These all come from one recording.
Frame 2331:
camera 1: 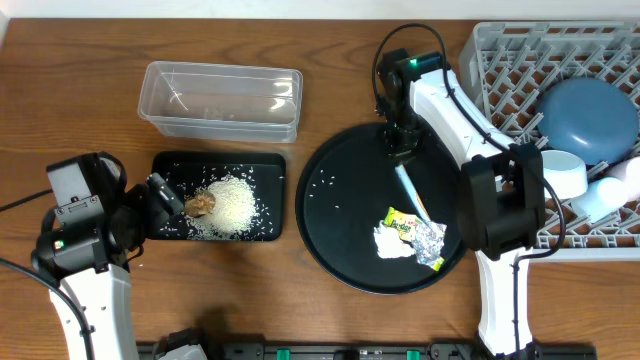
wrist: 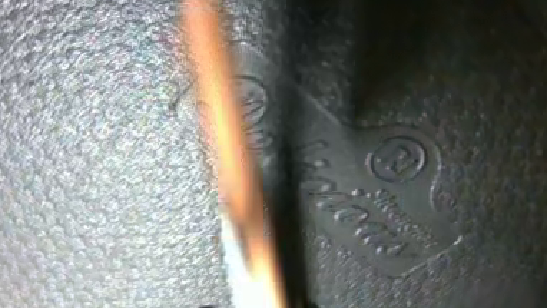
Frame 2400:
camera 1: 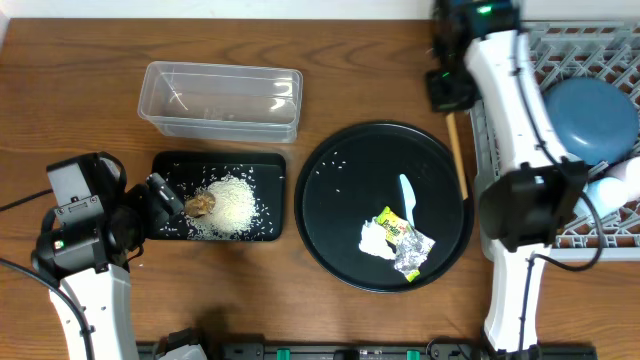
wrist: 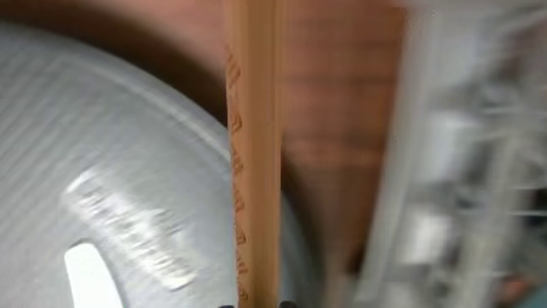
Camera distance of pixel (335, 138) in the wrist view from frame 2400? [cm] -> approx. 24.3 centimetres
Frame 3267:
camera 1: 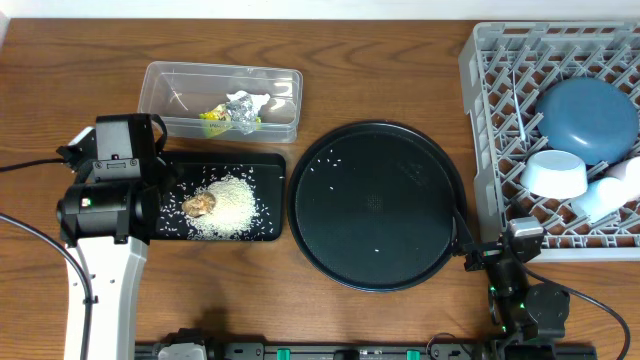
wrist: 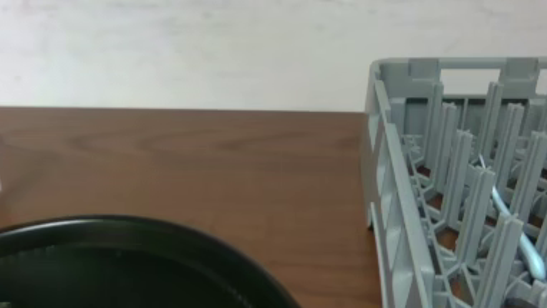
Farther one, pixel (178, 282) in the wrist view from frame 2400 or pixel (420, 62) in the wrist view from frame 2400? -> pixel (178, 282) in the wrist view from frame 2400
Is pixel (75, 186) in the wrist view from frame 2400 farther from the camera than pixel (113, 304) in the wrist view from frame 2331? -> yes
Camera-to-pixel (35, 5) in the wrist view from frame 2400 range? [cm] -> approx. 20.3 centimetres
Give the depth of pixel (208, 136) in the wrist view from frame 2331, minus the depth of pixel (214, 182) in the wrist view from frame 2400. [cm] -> -12.3 centimetres
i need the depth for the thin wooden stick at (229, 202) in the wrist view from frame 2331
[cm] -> approx. 12.3 centimetres
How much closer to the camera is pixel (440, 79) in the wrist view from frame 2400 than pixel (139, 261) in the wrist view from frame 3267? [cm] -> 17.9 centimetres
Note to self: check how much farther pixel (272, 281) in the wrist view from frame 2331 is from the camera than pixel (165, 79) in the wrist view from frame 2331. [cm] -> approx. 3.1 centimetres
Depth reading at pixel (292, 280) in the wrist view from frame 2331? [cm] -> approx. 13.7 centimetres
